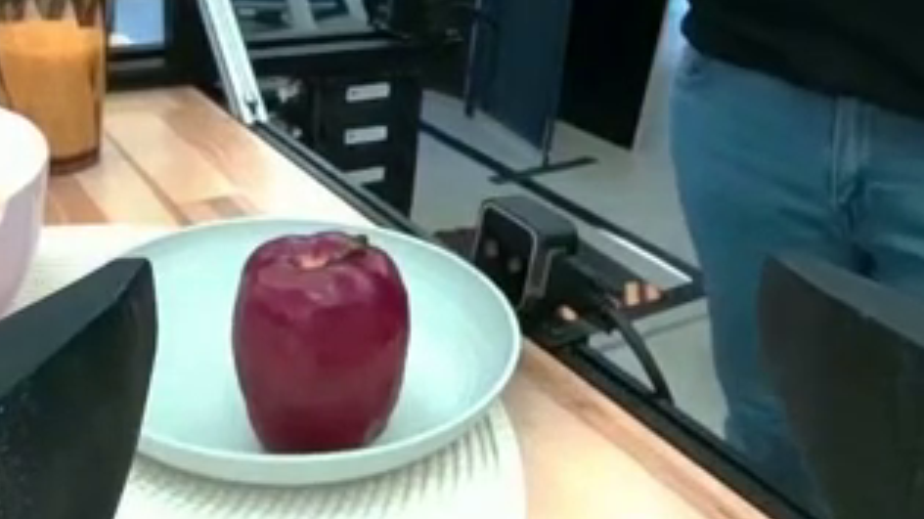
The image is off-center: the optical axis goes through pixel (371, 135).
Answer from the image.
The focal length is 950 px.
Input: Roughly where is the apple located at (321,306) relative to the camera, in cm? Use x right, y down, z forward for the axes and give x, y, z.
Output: -1.7, 5.8, 32.5
